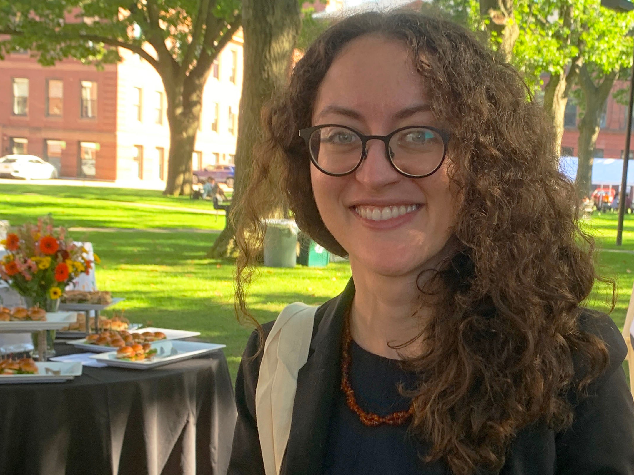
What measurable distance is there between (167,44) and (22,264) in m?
40.4

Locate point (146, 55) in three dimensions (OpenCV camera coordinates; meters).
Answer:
(-6.55, -6.99, 31.40)

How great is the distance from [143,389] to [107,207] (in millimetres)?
23286

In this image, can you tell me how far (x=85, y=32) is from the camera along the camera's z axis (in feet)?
98.5

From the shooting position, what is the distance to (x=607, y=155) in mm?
70209

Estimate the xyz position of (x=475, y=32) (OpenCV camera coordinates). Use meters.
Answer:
(0.40, -0.51, 2.02)

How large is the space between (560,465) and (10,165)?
161 ft

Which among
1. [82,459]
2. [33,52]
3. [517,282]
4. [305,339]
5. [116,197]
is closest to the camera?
[517,282]

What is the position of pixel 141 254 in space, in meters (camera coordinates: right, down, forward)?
(-3.26, 0.32, 15.16)

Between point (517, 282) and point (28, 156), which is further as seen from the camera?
point (28, 156)

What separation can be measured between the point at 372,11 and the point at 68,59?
55.4 m

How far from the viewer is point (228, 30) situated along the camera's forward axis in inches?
1216

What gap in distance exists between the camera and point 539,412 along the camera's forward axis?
1.61 m

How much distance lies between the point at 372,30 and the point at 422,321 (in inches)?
26.9

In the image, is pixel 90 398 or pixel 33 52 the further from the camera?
pixel 33 52

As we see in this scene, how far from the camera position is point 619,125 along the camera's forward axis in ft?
224

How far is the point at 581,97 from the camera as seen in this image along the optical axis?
41.6m

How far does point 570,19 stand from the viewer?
84.9 ft

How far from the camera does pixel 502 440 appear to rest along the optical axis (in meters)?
1.61

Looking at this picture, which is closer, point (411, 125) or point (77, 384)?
point (411, 125)

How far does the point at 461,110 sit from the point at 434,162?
0.42ft

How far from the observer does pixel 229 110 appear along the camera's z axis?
209 feet

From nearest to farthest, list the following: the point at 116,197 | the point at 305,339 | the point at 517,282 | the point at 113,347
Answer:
the point at 517,282 < the point at 305,339 < the point at 113,347 < the point at 116,197
